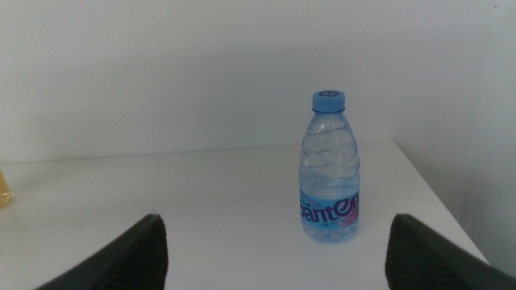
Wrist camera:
[request] Depth to the bottle at pixel (330, 162), please. Tell me briefly.
[reply] 36.8 cm or so.
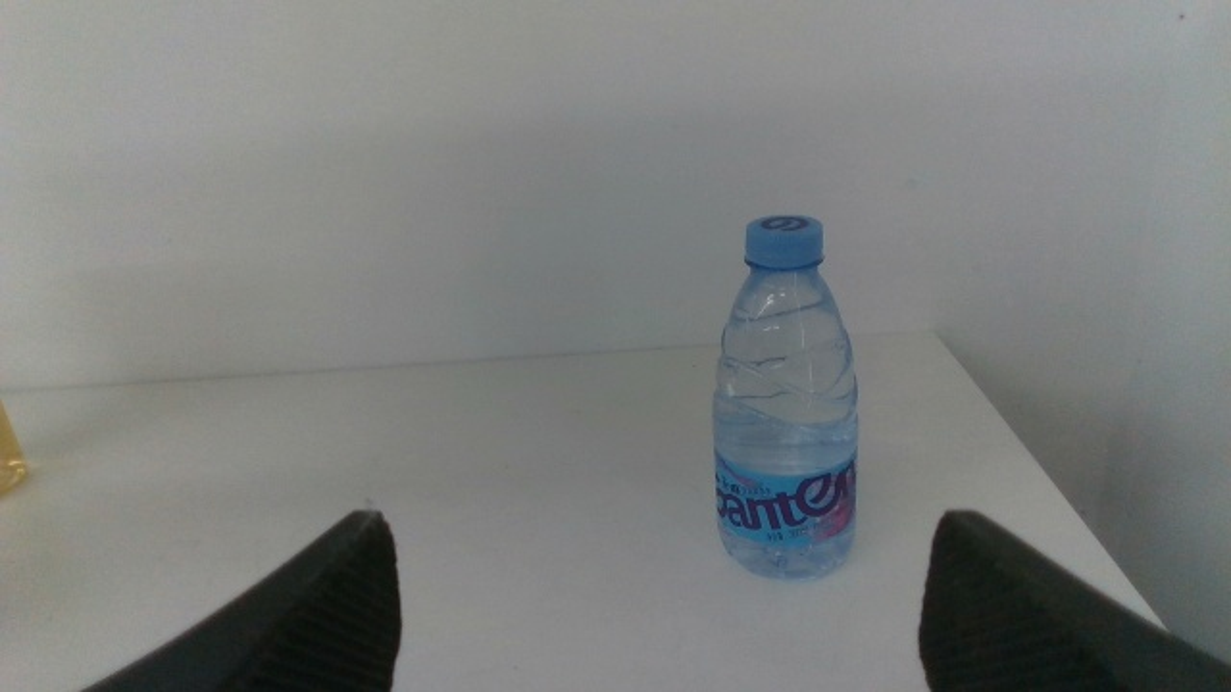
[request] Depth to the bottle at pixel (789, 391), please. Tell me briefly.
[reply] 36.9 cm or so.
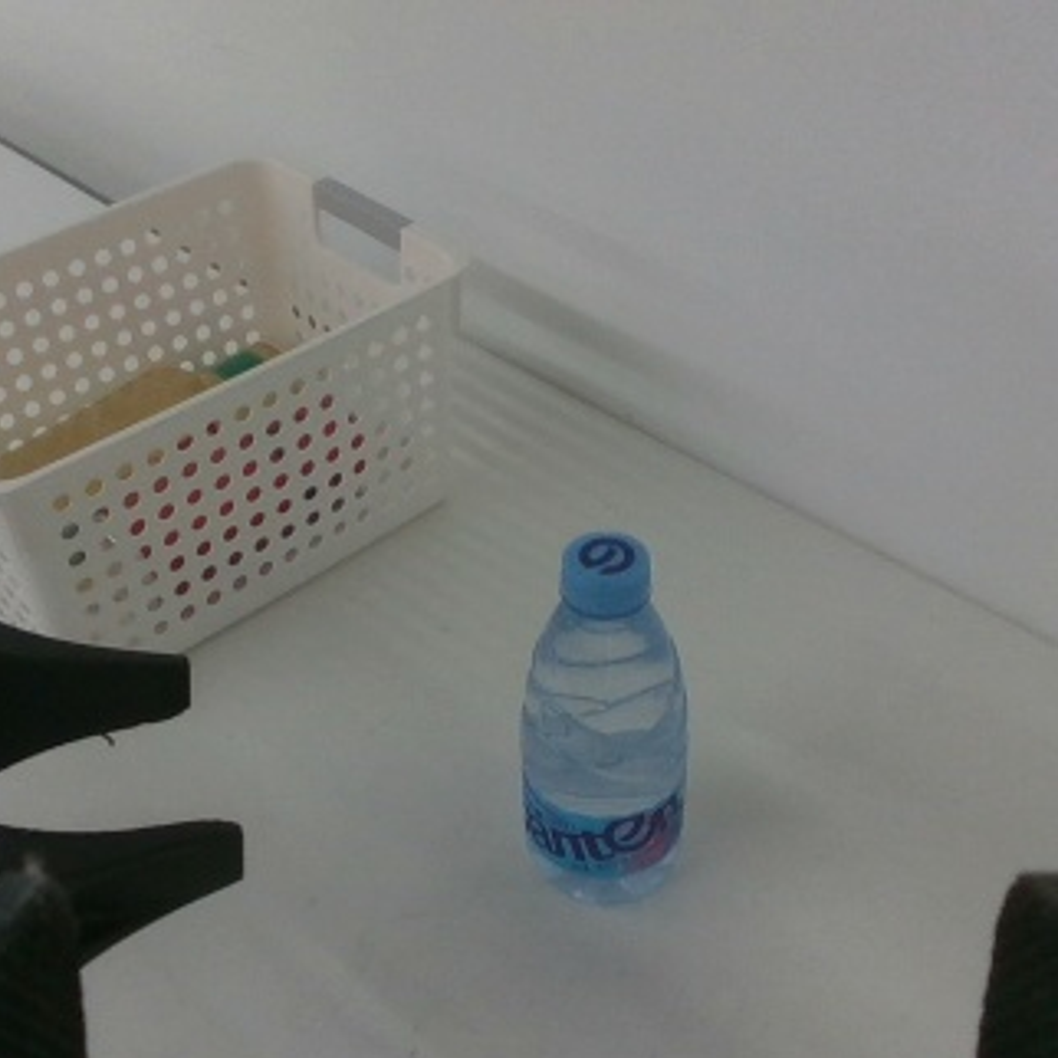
[request] Depth to the bottle, please. Tell me briefly.
[reply] 52.7 cm or so.
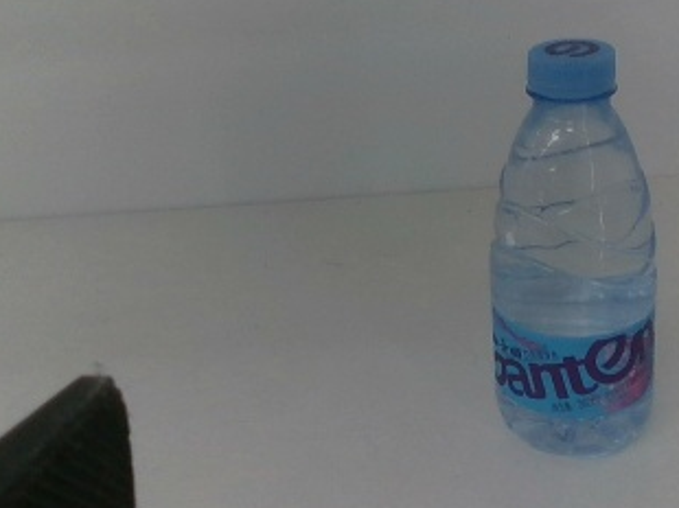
[request] Depth to the bottle, please. Tell me briefly.
[reply] 36.8 cm or so.
